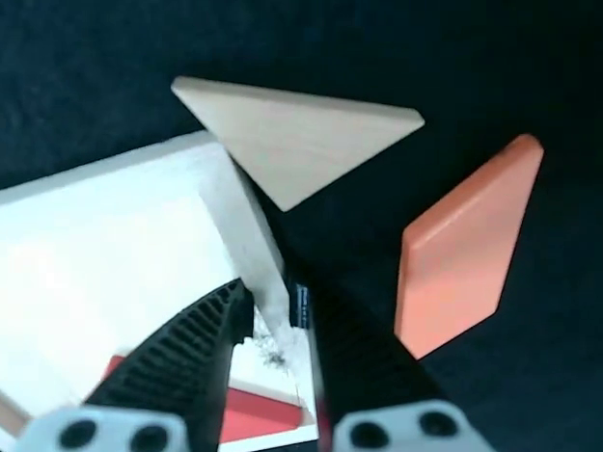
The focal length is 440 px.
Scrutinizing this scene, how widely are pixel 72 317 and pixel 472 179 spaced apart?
113mm

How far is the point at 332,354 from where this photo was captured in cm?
9.4

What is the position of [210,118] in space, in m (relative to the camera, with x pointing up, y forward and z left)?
(0.021, 0.085, 0.018)

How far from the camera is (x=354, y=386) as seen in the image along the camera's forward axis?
0.281ft

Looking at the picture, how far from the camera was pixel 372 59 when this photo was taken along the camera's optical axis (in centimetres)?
8.5

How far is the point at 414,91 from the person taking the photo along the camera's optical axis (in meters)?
0.090

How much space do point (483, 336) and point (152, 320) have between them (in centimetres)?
10.2

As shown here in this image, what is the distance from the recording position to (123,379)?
8.7 centimetres

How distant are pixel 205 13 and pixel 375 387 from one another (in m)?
0.077

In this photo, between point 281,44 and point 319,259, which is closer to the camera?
point 281,44

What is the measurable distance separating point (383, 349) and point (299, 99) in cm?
5.5

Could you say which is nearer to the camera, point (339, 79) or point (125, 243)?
point (339, 79)

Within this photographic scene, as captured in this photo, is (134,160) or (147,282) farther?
(147,282)

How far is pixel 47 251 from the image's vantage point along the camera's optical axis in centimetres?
10.9

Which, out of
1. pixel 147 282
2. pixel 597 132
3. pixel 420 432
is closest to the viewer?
pixel 420 432

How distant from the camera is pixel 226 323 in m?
0.103

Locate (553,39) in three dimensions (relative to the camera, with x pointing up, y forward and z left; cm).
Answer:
(3.6, 8.5, -4.9)

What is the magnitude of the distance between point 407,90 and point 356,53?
1.3cm

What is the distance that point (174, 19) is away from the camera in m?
0.079

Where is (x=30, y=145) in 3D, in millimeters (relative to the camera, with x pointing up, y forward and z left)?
(17, 93, 58)

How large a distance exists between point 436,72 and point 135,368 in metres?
0.085

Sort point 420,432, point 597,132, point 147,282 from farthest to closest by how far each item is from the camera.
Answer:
point 147,282
point 597,132
point 420,432

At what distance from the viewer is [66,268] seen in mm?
114
